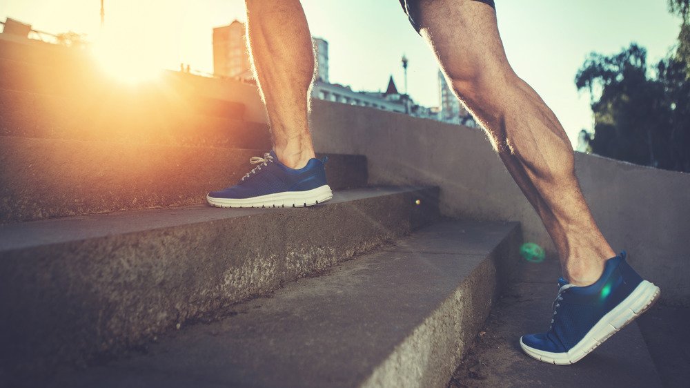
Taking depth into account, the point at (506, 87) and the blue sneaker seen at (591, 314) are 19.4 in apart.
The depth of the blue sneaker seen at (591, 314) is 40.4 in.
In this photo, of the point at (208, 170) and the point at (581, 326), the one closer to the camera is the point at (581, 326).
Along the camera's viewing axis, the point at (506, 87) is 42.4 in out.
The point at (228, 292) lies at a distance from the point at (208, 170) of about 20.6 in.
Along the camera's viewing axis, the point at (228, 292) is 37.3 in out.
